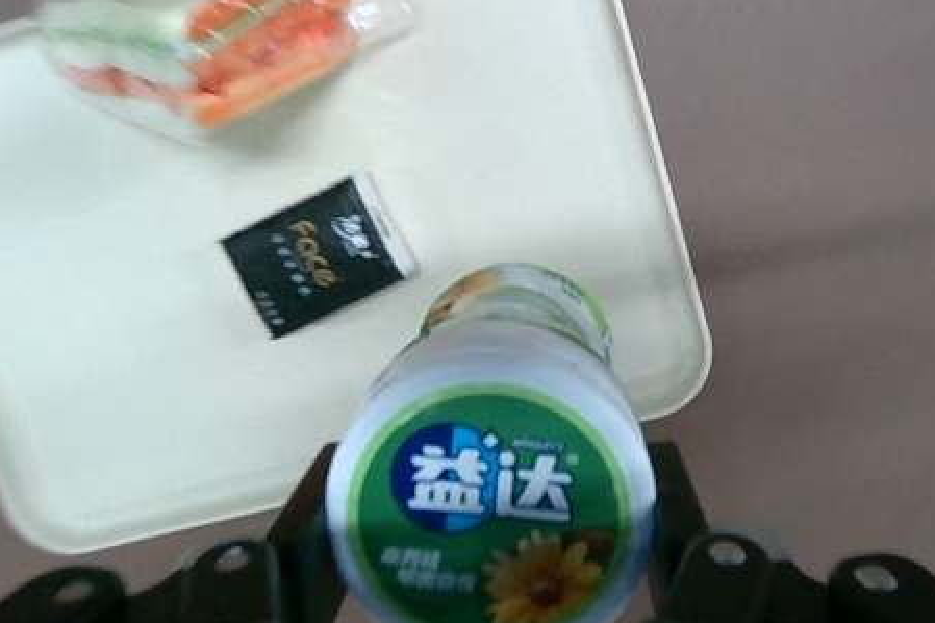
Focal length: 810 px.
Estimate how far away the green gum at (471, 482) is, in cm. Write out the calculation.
Physical span ≈ 5.2 cm
Edge pixels: (329, 532), (638, 424)
Span in pixels = sqrt((638 - 329)^2 + (532 - 424)^2) = 327 px
Depth = focal length * physical span / span in pixels = 810 * 5.2 / 327 = 12.9 cm
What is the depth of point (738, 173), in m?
0.379
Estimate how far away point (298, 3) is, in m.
0.334
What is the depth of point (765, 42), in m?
0.369
